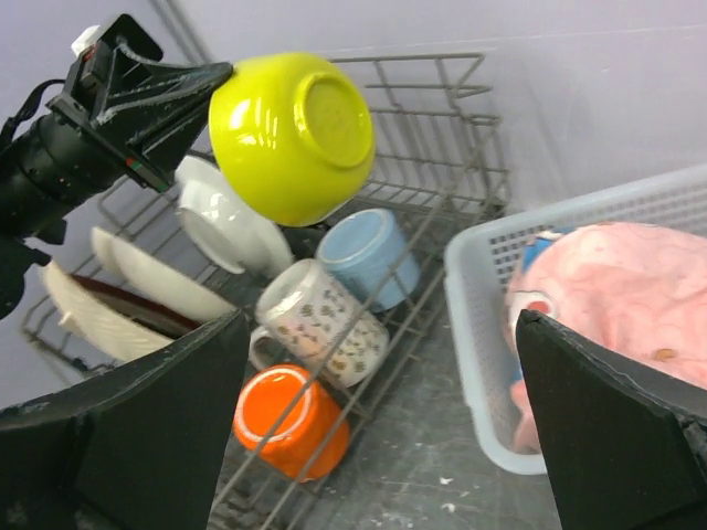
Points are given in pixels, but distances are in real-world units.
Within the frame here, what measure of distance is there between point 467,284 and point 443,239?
172 mm

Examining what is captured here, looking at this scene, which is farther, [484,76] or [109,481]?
[484,76]

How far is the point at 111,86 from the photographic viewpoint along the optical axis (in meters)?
0.306

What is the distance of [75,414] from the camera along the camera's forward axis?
0.240ft

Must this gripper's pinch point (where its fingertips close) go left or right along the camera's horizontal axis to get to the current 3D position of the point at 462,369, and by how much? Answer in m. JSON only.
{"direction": "right", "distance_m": 0.087}

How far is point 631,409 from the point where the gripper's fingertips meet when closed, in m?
0.082

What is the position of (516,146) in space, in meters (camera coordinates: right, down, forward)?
(0.209, -0.152, 0.597)

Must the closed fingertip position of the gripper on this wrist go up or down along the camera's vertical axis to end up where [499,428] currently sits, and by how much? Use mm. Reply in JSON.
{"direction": "down", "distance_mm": 117}

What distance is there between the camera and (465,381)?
40.4 centimetres

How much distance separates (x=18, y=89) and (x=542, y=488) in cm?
75.8

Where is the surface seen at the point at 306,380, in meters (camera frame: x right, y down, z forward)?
(-0.041, 0.104, 0.434)

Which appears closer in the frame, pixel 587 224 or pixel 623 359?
pixel 623 359

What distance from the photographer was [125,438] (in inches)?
3.25

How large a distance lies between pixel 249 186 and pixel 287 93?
0.056 metres

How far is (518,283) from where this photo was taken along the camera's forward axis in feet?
1.528

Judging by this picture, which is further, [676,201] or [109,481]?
[676,201]

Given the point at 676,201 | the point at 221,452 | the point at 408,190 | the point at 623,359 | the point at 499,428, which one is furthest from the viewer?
the point at 408,190

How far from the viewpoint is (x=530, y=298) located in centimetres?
44.3

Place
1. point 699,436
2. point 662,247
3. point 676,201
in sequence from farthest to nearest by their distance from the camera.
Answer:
1. point 676,201
2. point 662,247
3. point 699,436

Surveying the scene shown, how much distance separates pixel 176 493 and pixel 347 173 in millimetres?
226

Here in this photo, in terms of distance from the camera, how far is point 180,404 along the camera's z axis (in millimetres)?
103

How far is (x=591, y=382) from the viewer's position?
92 millimetres

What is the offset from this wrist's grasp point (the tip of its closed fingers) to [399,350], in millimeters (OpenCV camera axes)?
(47, 86, 422)

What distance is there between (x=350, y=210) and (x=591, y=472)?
69.1 cm

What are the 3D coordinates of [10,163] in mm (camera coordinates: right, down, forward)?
(-222, -66, 325)

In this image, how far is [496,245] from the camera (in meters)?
0.517

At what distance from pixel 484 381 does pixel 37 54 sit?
2.214ft
